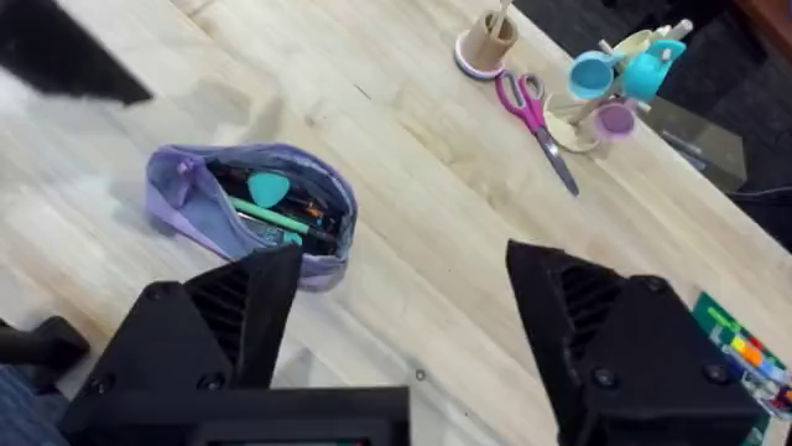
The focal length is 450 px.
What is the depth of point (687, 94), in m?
2.142
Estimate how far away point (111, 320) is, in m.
0.433
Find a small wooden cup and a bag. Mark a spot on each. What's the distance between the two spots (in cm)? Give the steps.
Small wooden cup: pixel (485, 48), depth ≈ 61.4 cm
Bag: pixel (188, 202), depth ≈ 44.1 cm
Difference in the image plane ≈ 38.6 cm
Depth difference = 61.4 − 44.1 = 17.3 cm
Total distance = √(difference in the image plane² + depth difference²) = √(38.6² + 17.3²) = 42.3 cm
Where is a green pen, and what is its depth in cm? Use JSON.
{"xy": [254, 209], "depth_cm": 46.0}
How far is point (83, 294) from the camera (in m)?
0.432
